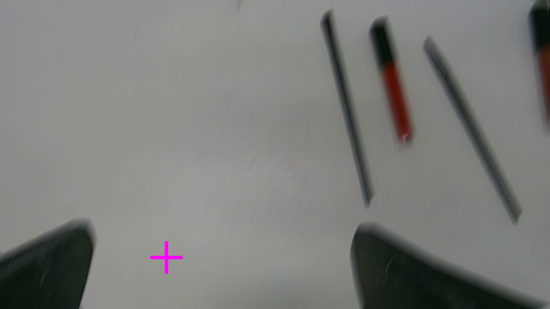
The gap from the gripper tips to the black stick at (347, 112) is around 0.251 m.
